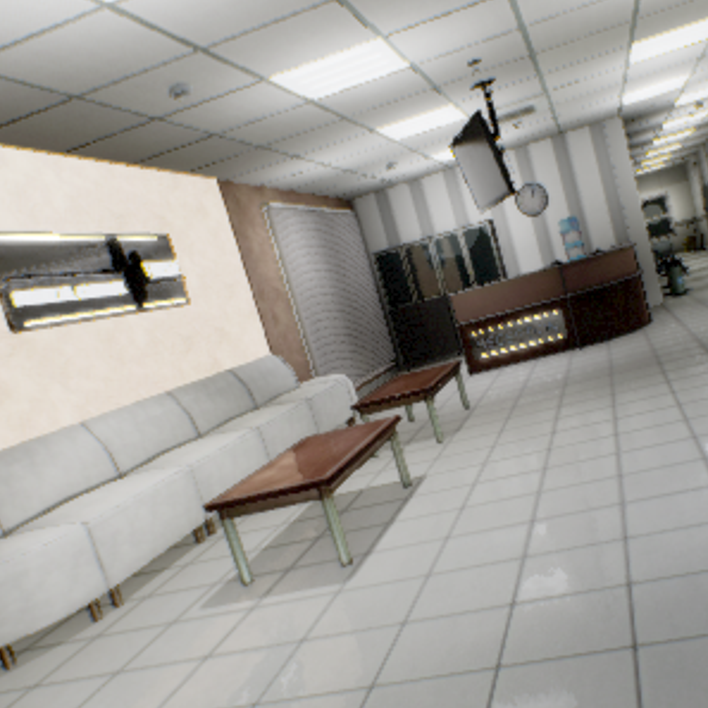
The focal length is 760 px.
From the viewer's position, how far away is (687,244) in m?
26.2

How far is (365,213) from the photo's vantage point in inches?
568

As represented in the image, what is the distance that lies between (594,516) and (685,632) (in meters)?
1.39

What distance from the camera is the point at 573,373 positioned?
852cm

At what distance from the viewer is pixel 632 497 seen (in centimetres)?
397

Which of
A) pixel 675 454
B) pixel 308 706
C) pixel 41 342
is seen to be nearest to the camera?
pixel 308 706

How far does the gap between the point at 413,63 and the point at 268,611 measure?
194 inches

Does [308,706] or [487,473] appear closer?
[308,706]

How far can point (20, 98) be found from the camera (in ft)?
18.0

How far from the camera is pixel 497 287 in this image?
10.5 meters

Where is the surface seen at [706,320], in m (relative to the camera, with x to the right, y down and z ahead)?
(4.64, -0.43, 9.48)

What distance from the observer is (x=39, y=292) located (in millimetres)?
6194

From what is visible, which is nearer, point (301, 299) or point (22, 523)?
point (22, 523)

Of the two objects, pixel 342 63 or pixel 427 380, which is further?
pixel 427 380

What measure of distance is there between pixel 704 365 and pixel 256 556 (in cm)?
443

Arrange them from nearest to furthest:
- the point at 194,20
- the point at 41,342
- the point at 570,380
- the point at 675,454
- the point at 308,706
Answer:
the point at 308,706, the point at 675,454, the point at 194,20, the point at 41,342, the point at 570,380

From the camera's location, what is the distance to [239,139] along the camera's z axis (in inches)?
313

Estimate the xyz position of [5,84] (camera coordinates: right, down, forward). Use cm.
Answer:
(-211, -165, 518)

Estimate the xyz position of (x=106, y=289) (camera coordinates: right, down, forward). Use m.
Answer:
(-2.08, -0.53, 6.97)

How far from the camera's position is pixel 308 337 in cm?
1074

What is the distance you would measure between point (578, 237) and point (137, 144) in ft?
27.7

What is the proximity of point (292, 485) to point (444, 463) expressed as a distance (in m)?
2.04

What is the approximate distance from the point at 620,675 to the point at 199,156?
7036mm
